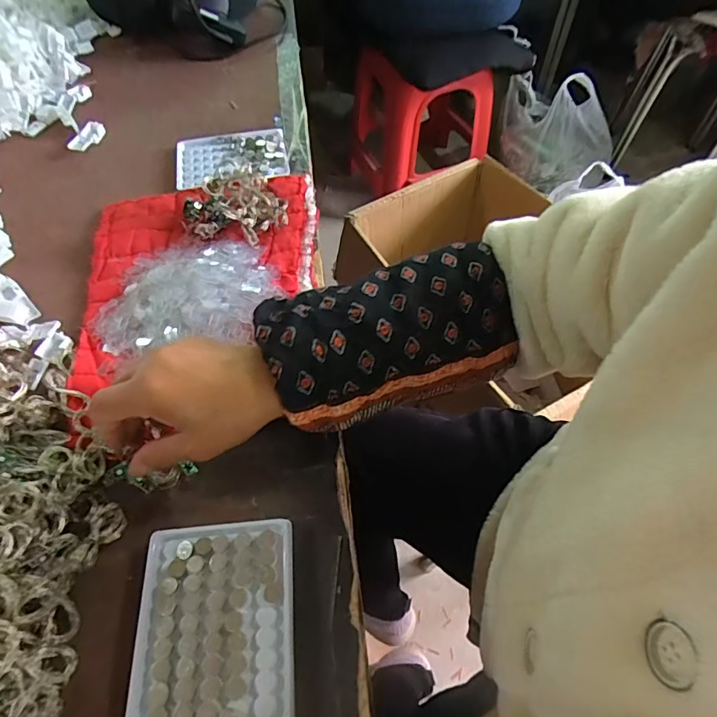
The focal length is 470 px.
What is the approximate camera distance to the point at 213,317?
422 millimetres

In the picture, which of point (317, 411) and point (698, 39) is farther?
point (698, 39)

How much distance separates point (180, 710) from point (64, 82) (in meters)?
0.779

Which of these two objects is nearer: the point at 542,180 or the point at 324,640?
the point at 324,640

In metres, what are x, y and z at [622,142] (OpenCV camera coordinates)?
(0.884, -0.722, 1.557)

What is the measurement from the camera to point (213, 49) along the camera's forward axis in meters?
0.713

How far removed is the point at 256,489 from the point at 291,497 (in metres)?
0.029

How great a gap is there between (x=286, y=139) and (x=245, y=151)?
57 millimetres

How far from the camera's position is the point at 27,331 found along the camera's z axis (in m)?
0.424

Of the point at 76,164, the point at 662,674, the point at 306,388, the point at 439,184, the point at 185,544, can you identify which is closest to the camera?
the point at 662,674

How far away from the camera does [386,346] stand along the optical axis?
299 millimetres

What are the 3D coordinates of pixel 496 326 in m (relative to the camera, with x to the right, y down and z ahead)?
(0.095, -0.022, 0.321)

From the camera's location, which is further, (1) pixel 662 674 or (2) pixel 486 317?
(2) pixel 486 317

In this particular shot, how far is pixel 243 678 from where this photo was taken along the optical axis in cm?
28.1

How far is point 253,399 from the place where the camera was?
0.294m

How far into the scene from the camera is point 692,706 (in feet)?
0.580

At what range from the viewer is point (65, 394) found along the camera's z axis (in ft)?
1.273

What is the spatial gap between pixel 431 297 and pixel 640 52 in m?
1.771

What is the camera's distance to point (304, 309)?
0.987ft

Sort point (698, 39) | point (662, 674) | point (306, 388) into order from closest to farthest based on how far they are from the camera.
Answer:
point (662, 674) < point (306, 388) < point (698, 39)

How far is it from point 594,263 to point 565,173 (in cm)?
140.0

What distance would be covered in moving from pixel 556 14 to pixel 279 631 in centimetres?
206.7

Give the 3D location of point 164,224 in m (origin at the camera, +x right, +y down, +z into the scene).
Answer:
(-0.212, -0.146, 0.507)
